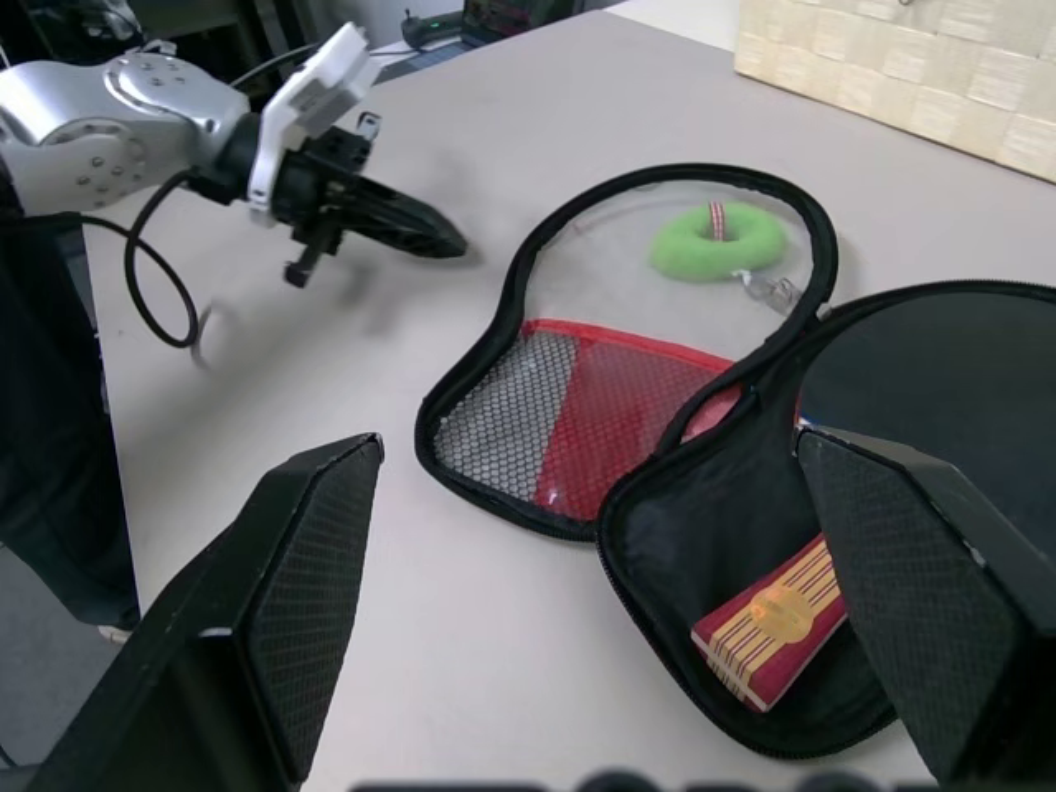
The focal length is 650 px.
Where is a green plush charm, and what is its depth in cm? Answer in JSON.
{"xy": [716, 240], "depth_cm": 37.4}
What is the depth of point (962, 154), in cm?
41.6
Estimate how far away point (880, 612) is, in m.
0.082
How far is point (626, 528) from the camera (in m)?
0.259
